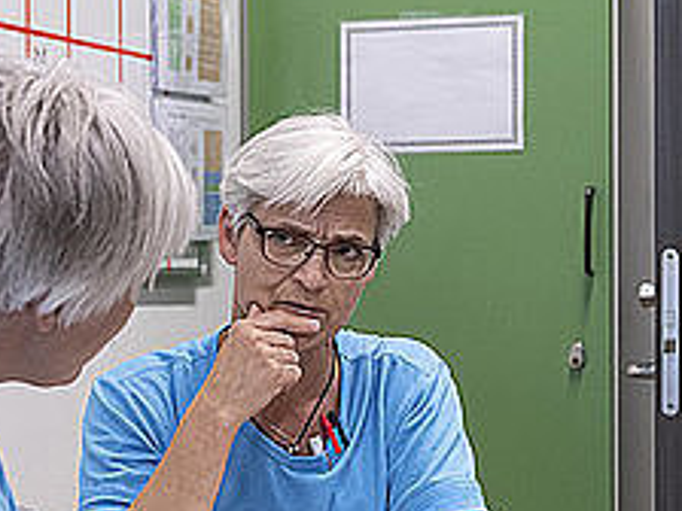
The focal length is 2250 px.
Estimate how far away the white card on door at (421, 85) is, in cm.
425.0
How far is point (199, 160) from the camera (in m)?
4.160
